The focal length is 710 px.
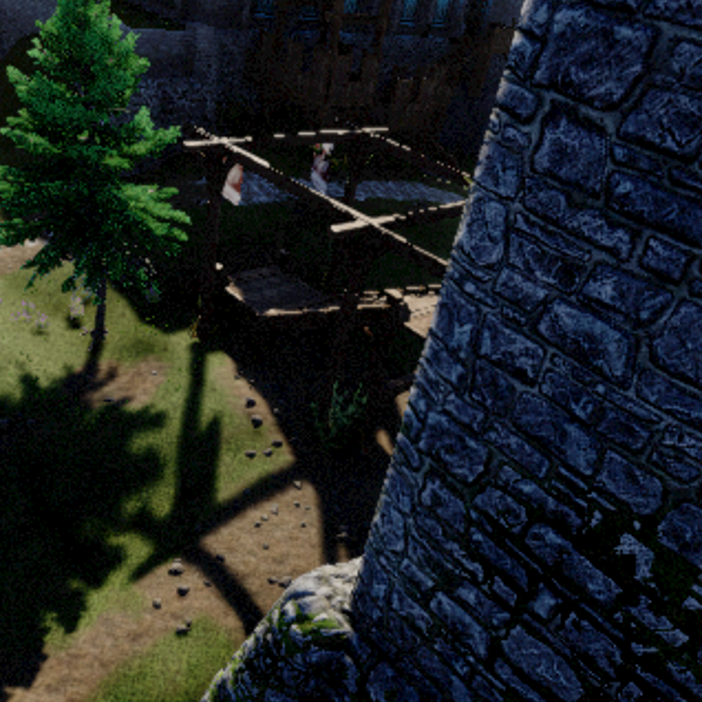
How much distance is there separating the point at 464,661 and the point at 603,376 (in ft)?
12.5

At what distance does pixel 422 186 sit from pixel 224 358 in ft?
67.2

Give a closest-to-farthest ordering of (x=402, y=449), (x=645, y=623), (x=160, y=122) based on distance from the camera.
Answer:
(x=645, y=623) < (x=402, y=449) < (x=160, y=122)

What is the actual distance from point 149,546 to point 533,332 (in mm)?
13088

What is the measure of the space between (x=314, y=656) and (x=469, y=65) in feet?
157

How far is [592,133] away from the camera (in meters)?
5.40

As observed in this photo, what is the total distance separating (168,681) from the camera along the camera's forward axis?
43.6 ft

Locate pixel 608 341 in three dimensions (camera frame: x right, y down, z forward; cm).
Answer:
(197, -6, 567)

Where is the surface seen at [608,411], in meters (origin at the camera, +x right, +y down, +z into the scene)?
(2.03, 0.50, 5.81)

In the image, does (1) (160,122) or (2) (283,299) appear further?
(1) (160,122)

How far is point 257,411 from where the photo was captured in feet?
68.2

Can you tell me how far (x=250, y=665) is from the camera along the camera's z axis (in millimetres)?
9764

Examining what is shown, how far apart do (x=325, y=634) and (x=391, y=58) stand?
135ft

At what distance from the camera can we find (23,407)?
1939 centimetres

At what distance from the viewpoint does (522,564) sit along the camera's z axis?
22.3 ft

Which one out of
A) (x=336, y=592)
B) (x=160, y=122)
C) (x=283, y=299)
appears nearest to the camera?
(x=336, y=592)

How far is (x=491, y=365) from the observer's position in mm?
6521

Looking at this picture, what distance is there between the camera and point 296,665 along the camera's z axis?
9.04m

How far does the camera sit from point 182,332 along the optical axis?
78.0 ft

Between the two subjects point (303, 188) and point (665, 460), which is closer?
point (665, 460)

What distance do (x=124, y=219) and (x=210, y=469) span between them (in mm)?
7213

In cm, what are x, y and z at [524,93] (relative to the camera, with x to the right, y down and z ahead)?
(132, -198, 575)

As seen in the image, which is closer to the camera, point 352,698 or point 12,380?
point 352,698
